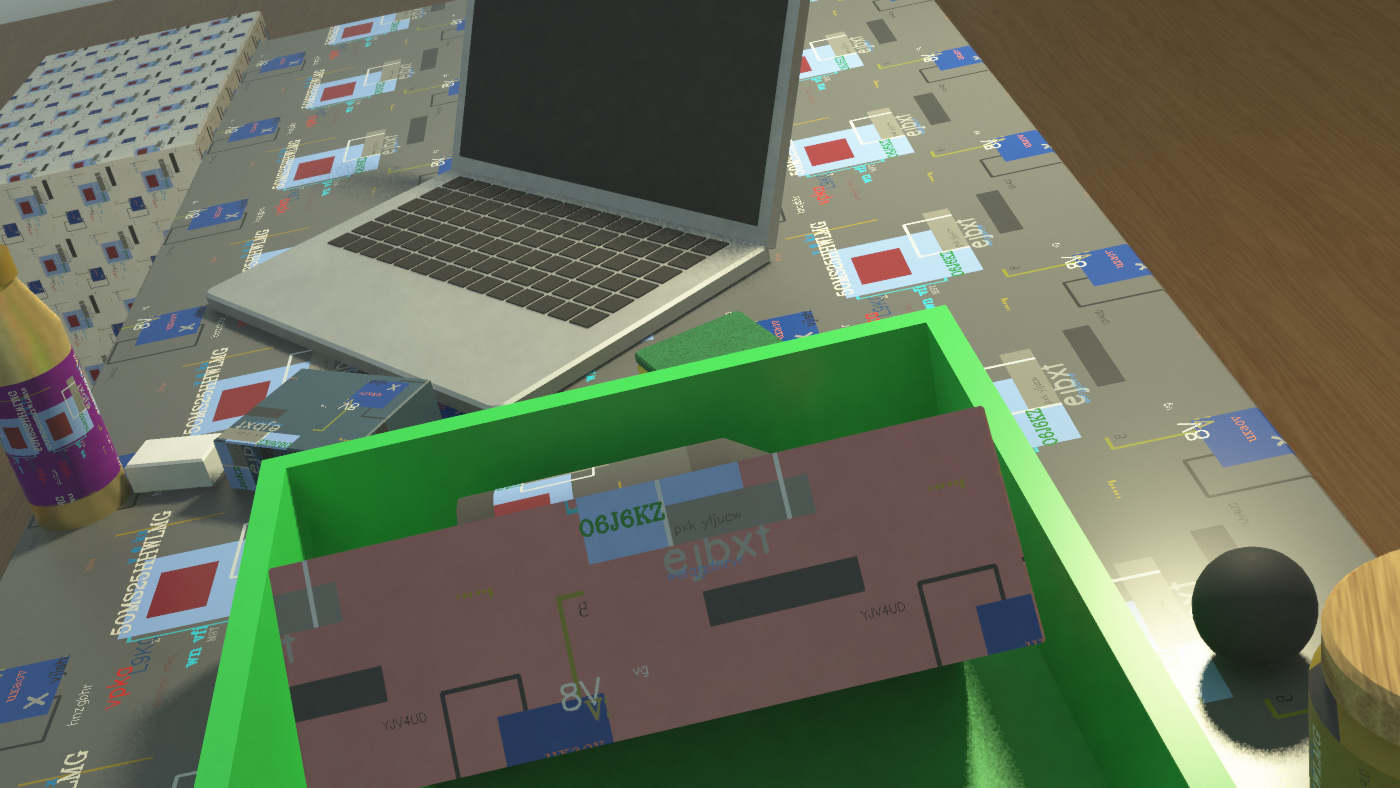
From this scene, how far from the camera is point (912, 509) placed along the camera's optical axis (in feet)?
1.53

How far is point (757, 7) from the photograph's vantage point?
95.1 cm

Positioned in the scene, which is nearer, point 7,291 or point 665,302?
point 7,291

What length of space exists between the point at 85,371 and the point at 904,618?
225.2 cm

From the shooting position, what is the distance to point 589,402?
70.5 cm

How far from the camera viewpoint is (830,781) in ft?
1.91

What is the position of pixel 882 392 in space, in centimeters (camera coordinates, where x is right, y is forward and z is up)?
(7.9, 72.1, 0.1)

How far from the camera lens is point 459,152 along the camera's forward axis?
115.9 cm

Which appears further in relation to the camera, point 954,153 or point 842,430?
point 954,153

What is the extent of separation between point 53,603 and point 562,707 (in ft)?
1.39

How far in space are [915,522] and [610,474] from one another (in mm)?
220

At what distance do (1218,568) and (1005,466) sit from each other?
3.22 inches

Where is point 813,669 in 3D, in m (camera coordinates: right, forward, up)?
(0.031, 0.458, -0.076)

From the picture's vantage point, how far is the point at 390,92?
1.39 m

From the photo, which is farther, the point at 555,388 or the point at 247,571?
the point at 555,388

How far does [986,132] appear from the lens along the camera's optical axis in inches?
42.22

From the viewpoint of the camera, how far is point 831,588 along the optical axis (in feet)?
1.52
